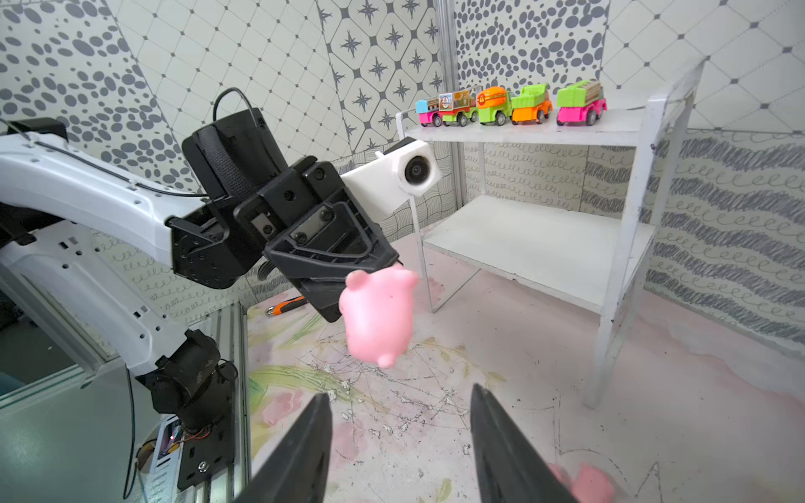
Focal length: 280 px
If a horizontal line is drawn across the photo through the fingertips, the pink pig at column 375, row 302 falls above it.
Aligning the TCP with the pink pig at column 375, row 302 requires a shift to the left.
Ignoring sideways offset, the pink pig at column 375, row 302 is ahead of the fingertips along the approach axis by 3.5cm.
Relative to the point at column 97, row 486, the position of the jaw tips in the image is higher.
